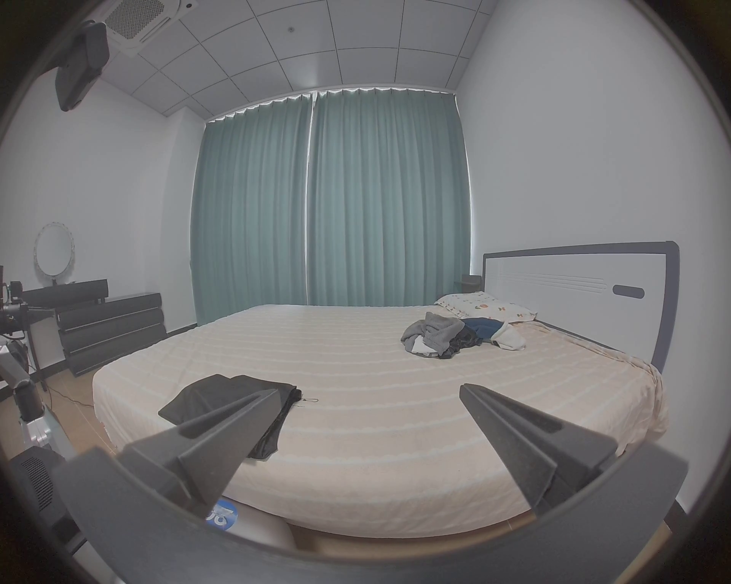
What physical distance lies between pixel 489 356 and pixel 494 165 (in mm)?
1567

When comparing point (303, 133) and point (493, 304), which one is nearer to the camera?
point (493, 304)

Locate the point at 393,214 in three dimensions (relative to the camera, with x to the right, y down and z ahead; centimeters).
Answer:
(28.0, -77.6, 186.9)

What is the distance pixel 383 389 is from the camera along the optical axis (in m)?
0.50

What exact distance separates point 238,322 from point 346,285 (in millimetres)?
1104

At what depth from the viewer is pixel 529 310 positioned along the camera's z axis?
1.00 metres

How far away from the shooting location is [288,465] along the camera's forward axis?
255 millimetres

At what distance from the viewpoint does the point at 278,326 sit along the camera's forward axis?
1060 mm

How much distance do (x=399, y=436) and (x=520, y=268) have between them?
1316mm

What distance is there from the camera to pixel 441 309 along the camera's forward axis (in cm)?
145.6

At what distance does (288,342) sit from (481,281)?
1636mm

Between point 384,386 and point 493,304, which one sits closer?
point 384,386

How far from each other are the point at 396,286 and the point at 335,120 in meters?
1.96

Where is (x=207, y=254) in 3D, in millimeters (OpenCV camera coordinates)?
(-1917, -459, 1989)

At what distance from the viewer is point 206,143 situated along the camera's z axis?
179.7cm

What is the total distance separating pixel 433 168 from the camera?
1784 mm

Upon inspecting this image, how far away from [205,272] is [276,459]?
2.58 metres

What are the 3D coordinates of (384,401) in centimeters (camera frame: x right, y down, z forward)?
(4.7, 26.8, 45.0)

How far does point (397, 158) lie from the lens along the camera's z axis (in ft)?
5.85

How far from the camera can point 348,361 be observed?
66.4 cm

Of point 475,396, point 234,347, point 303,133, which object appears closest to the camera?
point 475,396

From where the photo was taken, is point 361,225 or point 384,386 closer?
point 384,386

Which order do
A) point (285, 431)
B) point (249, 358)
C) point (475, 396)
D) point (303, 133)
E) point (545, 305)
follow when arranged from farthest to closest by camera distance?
point (303, 133) → point (545, 305) → point (249, 358) → point (285, 431) → point (475, 396)
